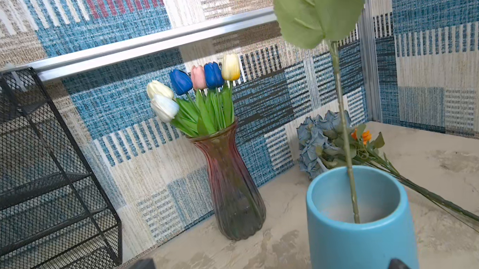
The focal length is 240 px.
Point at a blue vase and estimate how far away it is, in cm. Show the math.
Position in the image: (353, 251)
Edges: (312, 267), (417, 255)
Size in the image = √((417 - 312)² + (267 - 255)²) = 106 px
Actual size ≈ 7.2 cm
Depth = focal length · actual size / size in the image = 240 · 7.2 / 106 = 16.3 cm
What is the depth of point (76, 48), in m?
0.41
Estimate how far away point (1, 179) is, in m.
0.40
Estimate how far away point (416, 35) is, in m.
0.65
